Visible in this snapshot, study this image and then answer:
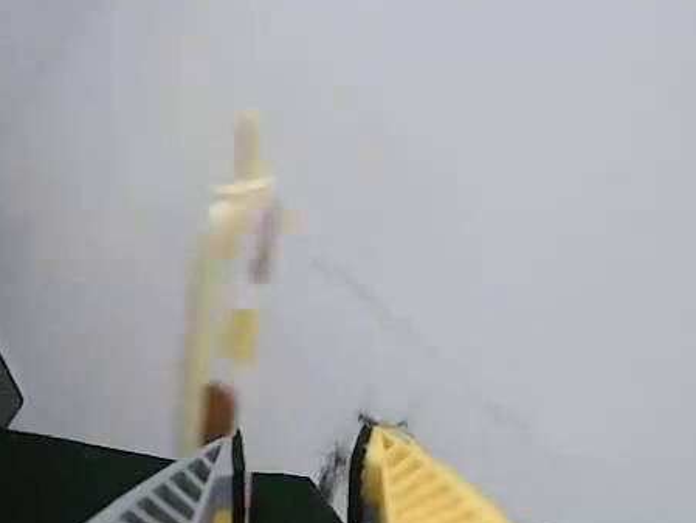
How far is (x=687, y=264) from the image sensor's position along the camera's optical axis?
658 mm

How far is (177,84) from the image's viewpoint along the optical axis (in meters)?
1.124

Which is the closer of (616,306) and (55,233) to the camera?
(616,306)

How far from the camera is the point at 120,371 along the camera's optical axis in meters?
1.036

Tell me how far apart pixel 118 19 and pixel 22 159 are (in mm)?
322

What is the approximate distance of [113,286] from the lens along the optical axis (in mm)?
1090

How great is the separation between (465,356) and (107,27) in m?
0.914

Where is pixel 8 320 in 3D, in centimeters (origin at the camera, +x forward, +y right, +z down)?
(120.8, -59.9, 10.4)

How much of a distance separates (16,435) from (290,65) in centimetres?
65.1

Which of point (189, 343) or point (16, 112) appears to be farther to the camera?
point (16, 112)

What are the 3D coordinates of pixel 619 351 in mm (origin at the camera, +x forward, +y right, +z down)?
(676, 249, 83)

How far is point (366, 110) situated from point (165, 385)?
18.57 inches

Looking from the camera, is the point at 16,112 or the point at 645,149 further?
the point at 16,112

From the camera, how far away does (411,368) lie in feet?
2.608

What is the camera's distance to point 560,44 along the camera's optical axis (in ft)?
2.566

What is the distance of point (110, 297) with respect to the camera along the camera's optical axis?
108.9 centimetres

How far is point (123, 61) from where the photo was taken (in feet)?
3.974

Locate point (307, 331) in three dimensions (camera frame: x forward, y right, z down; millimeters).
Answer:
(883, -51, 88)

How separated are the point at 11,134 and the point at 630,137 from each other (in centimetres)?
112.4

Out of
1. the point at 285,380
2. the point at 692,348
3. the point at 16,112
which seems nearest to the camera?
the point at 692,348

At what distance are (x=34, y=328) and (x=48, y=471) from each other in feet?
2.324

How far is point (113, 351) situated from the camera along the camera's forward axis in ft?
3.459

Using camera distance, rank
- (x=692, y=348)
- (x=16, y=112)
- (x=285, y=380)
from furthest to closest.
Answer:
(x=16, y=112) > (x=285, y=380) > (x=692, y=348)
